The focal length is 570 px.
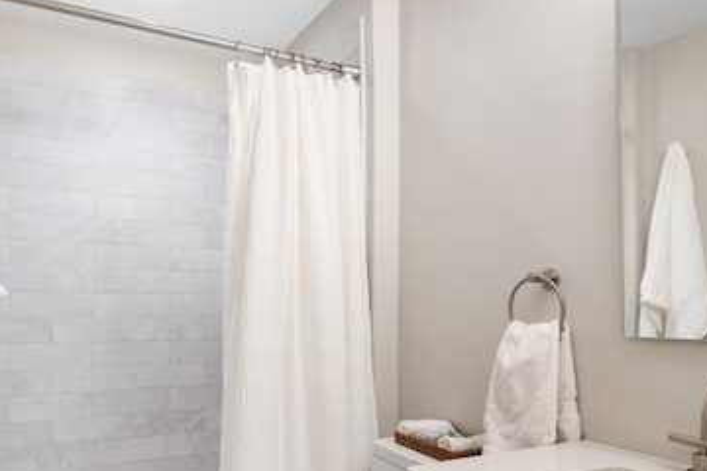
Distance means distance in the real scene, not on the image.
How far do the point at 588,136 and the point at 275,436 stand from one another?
3.85 ft

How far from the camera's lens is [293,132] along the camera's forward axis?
1.86 metres

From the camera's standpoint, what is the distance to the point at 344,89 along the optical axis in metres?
2.01

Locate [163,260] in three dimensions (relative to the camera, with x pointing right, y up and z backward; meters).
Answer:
(-0.86, -0.12, -2.55)

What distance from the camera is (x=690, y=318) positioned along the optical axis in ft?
3.61

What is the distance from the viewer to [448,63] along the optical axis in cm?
179

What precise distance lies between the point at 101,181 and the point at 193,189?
39cm

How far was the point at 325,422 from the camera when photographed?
5.59 feet

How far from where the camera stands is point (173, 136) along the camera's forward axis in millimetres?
2650

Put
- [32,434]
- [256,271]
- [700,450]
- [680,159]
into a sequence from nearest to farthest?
[700,450] < [680,159] < [256,271] < [32,434]

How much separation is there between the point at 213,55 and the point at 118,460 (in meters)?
1.89

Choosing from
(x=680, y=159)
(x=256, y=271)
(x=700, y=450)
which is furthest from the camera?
(x=256, y=271)

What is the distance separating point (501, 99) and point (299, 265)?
0.76 metres

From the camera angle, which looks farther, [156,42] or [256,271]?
[156,42]

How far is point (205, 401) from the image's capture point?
2.52m

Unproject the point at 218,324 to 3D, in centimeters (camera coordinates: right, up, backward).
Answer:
(-64, -43, -263)

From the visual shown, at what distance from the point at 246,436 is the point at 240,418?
0.18 feet

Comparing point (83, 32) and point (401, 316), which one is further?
point (83, 32)

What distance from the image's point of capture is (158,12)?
244cm

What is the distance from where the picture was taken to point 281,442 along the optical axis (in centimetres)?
166

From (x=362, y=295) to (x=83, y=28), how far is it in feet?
5.65

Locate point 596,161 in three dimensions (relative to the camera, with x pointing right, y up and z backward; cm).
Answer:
(54, 16, -131)

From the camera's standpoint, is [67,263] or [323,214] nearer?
[323,214]
